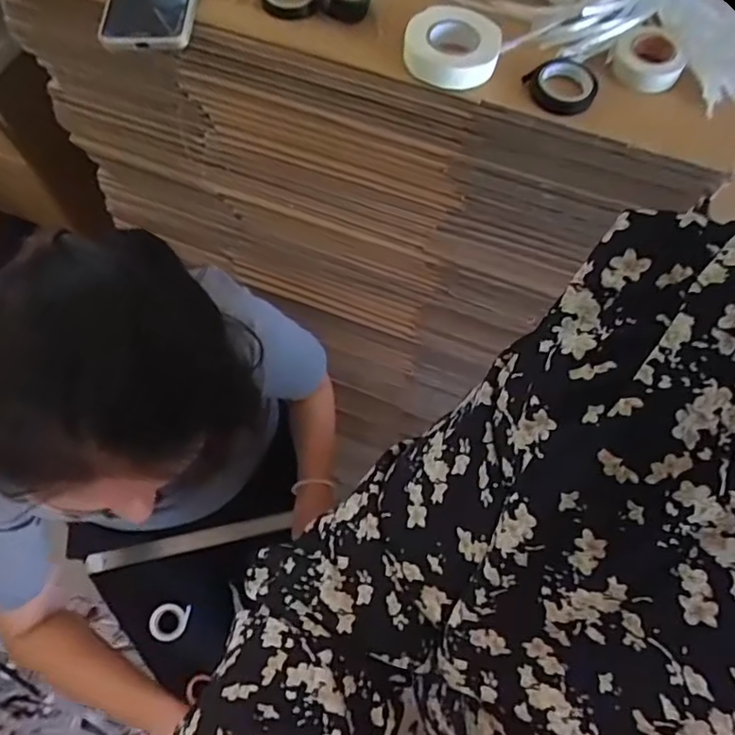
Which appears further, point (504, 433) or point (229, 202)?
point (229, 202)

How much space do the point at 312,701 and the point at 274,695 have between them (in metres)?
0.02

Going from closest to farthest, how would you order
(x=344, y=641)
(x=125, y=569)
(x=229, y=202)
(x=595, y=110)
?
(x=344, y=641) < (x=595, y=110) < (x=229, y=202) < (x=125, y=569)

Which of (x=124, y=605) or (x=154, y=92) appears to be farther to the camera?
(x=124, y=605)

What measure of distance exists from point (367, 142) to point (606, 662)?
47.0 cm

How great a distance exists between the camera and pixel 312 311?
0.88 meters

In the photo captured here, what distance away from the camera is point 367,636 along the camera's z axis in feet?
0.96

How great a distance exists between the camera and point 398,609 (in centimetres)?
29.3

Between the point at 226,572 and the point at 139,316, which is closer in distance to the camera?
the point at 139,316

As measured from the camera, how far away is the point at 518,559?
236mm

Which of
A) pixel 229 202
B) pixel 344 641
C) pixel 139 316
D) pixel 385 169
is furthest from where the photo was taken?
pixel 229 202

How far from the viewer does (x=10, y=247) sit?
5.071ft

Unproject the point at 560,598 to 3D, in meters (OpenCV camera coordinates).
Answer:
(0.078, 0.093, 0.240)

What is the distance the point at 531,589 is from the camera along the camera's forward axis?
9.69 inches

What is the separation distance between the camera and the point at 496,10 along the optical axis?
1.700 feet

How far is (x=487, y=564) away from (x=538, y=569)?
20 mm

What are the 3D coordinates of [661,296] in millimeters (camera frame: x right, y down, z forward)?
(104, -25, 212)

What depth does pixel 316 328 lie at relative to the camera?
0.91 metres

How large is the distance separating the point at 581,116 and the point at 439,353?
409mm

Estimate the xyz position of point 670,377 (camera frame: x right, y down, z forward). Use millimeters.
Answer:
(104, 3, 204)

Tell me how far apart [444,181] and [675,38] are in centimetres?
21.3

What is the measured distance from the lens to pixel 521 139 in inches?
19.53

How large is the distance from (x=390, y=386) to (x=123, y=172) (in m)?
0.51
